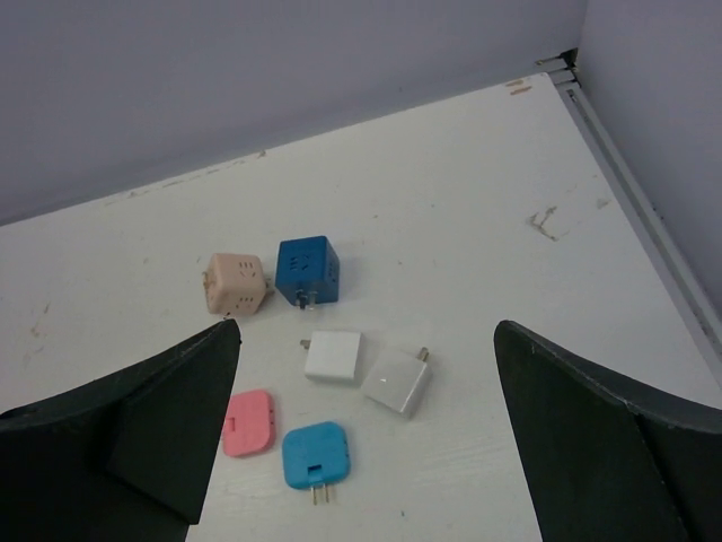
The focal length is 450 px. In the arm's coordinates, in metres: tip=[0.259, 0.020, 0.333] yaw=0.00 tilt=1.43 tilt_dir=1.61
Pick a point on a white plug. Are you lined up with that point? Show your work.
White plug: at (397, 381)
Where the gripper would land if lowered vertically: (451, 470)
Offset right in the image ≈ -0.044 m
Offset up in the image ≈ 0.081 m
Image right, in the arm's axes = (cos(yaw), sin(yaw)) = (cos(0.00), sin(0.00)) = (1.000, 0.000)
Image up, in the arm's axes = (-sin(yaw), cos(yaw)) = (0.000, 1.000)
Move = offset right × image right + offset up × image up = -0.044 × (1.000, 0.000) + 0.081 × (0.000, 1.000) = (-0.044, 0.081) m
Goal = tip + move = (0.259, 0.020) + (-0.044, 0.081) = (0.215, 0.101) m
Distance to move = √((-0.044)² + 0.081²) = 0.092 m
Lined up (within 0.02 m)? 0.092 ≥ 0.02, so no
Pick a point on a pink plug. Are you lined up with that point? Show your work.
Pink plug: at (249, 426)
Where the gripper would land if lowered vertically: (451, 470)
Offset right in the image ≈ -0.206 m
Offset up in the image ≈ 0.047 m
Image right, in the arm's axes = (cos(yaw), sin(yaw)) = (cos(0.00), sin(0.00)) = (1.000, 0.000)
Image up, in the arm's axes = (-sin(yaw), cos(yaw)) = (0.000, 1.000)
Move = offset right × image right + offset up × image up = -0.206 × (1.000, 0.000) + 0.047 × (0.000, 1.000) = (-0.206, 0.047) m
Goal = tip + move = (0.259, 0.020) + (-0.206, 0.047) = (0.053, 0.067) m
Distance to move = √((-0.206)² + 0.047²) = 0.211 m
Lined up (within 0.02 m)? 0.211 ≥ 0.02, so no
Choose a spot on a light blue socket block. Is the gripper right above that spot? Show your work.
Light blue socket block: at (314, 451)
Where the gripper would land if lowered vertically: (451, 470)
Offset right in the image ≈ -0.132 m
Offset up in the image ≈ 0.020 m
Image right, in the arm's axes = (cos(yaw), sin(yaw)) = (cos(0.00), sin(0.00)) = (1.000, 0.000)
Image up, in the arm's axes = (-sin(yaw), cos(yaw)) = (0.000, 1.000)
Move = offset right × image right + offset up × image up = -0.132 × (1.000, 0.000) + 0.020 × (0.000, 1.000) = (-0.132, 0.020) m
Goal = tip + move = (0.259, 0.020) + (-0.132, 0.020) = (0.127, 0.040) m
Distance to move = √((-0.132)² + 0.020²) = 0.134 m
Lined up (within 0.02 m)? 0.134 ≥ 0.02, so no
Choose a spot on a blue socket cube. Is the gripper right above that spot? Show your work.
Blue socket cube: at (307, 271)
Where the gripper would land if lowered vertically: (451, 470)
Offset right in the image ≈ -0.136 m
Offset up in the image ≈ 0.202 m
Image right, in the arm's axes = (cos(yaw), sin(yaw)) = (cos(0.00), sin(0.00)) = (1.000, 0.000)
Image up, in the arm's axes = (-sin(yaw), cos(yaw)) = (0.000, 1.000)
Move = offset right × image right + offset up × image up = -0.136 × (1.000, 0.000) + 0.202 × (0.000, 1.000) = (-0.136, 0.202) m
Goal = tip + move = (0.259, 0.020) + (-0.136, 0.202) = (0.123, 0.222) m
Distance to move = √((-0.136)² + 0.202²) = 0.244 m
Lined up (within 0.02 m)? 0.244 ≥ 0.02, so no
